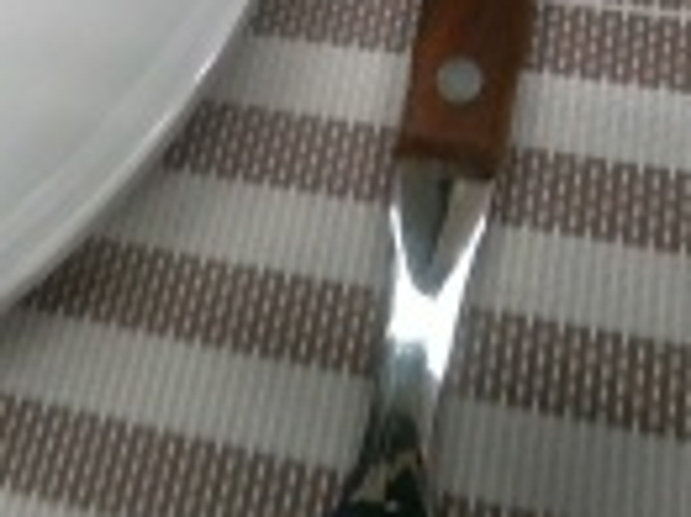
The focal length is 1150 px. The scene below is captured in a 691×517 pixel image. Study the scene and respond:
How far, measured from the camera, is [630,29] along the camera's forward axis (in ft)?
0.52

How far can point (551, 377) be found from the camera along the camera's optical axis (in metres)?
0.14

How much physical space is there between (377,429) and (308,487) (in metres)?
0.01

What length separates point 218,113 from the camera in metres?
0.16

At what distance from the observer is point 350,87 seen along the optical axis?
159 millimetres

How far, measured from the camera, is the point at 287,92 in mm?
159

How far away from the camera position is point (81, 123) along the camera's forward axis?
0.485 feet

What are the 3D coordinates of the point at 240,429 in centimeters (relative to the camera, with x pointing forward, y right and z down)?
(14.4, -1.3, 2.1)

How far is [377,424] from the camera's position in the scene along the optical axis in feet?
0.46

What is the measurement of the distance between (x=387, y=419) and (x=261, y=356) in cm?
1.8

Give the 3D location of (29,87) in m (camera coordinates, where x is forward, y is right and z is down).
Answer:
(0.156, -0.044, -0.024)

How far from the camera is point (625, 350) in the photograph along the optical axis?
0.14 m

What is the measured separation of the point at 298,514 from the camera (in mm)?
140

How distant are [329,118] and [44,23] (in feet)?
0.14

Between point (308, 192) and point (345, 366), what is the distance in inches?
0.95

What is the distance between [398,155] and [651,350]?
0.04 m

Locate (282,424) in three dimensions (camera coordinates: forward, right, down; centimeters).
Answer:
(14.3, -0.8, 2.0)

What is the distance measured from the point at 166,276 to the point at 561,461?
54mm
